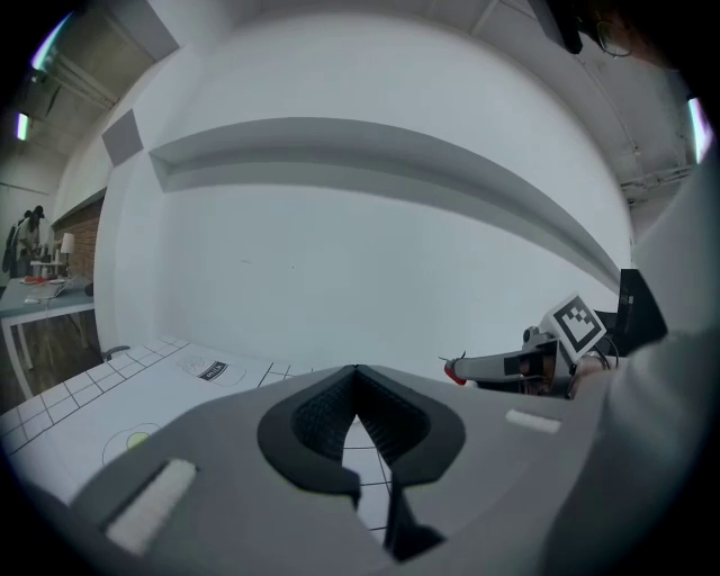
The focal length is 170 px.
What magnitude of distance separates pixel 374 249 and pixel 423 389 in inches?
19.66

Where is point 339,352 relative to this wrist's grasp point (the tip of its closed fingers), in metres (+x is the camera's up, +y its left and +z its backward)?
(-0.169, 0.079, -0.441)

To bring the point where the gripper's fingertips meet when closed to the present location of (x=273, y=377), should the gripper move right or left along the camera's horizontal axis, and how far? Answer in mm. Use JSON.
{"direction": "left", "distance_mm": 226}

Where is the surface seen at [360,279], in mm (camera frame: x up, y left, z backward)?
(25, -1, -541)

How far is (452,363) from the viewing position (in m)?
0.190

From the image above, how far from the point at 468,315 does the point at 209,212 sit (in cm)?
106.2

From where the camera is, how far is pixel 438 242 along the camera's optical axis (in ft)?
1.812

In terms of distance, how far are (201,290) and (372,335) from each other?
2.157 ft

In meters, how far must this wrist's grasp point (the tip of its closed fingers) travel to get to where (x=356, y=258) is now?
0.451

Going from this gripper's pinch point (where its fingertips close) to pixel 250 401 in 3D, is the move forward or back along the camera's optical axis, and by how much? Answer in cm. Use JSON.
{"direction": "back", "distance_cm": 5.4}

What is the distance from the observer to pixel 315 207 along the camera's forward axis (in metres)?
0.514

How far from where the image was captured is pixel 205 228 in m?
0.487

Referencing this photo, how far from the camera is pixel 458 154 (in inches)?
16.26

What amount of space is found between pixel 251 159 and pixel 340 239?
472 mm

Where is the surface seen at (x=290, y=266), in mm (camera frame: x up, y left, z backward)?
(68, 224, -523)

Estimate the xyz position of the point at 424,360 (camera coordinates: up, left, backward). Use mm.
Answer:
(-275, -241, -583)

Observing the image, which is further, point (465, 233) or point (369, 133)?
point (465, 233)

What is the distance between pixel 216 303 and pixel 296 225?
1.343 ft

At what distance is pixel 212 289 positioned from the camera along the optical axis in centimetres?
50.6

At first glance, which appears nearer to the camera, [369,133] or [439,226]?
[369,133]

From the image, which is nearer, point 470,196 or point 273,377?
point 273,377

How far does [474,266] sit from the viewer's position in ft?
1.872

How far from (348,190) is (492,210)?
1.912 feet

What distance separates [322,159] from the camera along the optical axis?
500mm

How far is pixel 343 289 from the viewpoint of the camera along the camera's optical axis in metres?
0.540
